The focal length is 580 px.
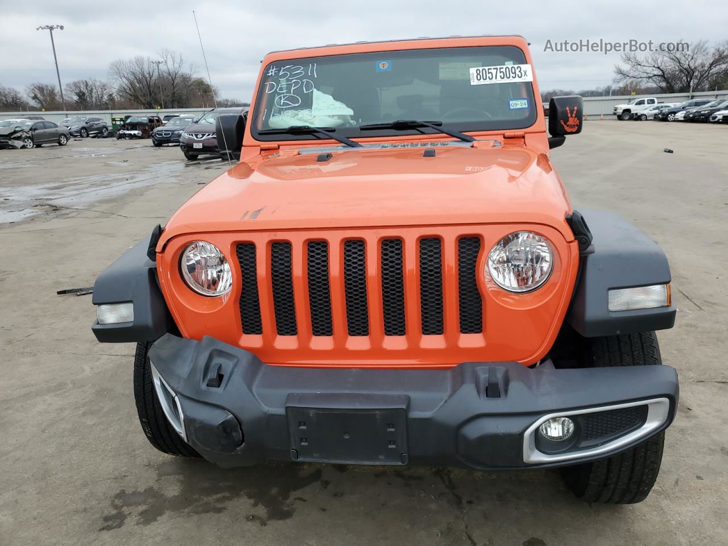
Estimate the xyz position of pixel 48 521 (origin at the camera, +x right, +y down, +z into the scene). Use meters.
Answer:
(-1.31, 1.03, 2.39)

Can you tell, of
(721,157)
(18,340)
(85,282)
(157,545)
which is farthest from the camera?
(721,157)

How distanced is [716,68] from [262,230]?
71.5m

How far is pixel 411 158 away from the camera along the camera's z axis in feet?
8.64

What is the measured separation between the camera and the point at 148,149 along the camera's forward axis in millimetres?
24766

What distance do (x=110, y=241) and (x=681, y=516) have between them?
6.93 m

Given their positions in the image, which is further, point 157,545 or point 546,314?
point 157,545

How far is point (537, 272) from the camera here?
6.12ft

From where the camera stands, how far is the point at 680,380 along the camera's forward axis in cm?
330

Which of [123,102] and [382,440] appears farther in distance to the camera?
[123,102]

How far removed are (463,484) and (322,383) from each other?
40.1 inches

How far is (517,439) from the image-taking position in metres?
1.74

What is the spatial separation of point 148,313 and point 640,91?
76729 millimetres

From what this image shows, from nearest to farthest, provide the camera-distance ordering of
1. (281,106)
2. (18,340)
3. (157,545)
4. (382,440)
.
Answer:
(382,440)
(157,545)
(281,106)
(18,340)

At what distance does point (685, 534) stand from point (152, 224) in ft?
25.1

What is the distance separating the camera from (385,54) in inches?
130

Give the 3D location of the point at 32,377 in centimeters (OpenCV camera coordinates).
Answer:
(-213, 67, 371)

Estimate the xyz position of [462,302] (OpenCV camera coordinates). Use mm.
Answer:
(325, 98, 1904)

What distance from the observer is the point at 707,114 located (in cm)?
3209

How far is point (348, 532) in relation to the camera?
2266mm

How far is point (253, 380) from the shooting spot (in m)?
1.89

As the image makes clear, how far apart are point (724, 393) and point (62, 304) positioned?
16.4 feet
